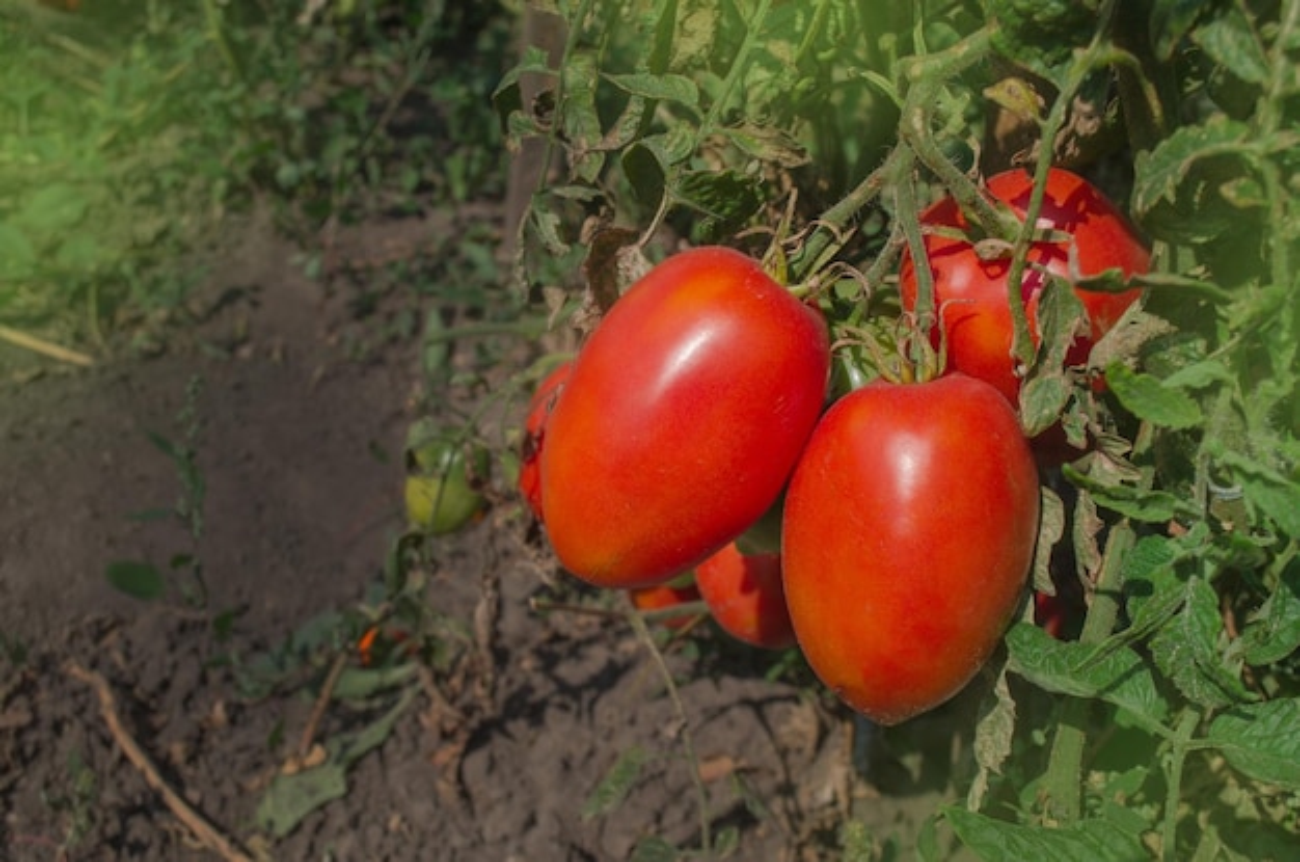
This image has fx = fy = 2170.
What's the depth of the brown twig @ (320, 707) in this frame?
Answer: 0.69 meters
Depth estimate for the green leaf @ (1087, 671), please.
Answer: 0.45 meters
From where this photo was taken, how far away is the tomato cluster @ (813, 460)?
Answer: 0.46 meters
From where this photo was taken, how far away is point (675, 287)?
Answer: 0.47 meters
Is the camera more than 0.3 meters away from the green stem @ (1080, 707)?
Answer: yes
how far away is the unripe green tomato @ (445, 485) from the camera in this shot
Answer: 0.66 meters
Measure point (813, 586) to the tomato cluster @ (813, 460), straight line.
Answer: 0.03 meters
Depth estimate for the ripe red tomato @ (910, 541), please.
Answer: 0.45 meters
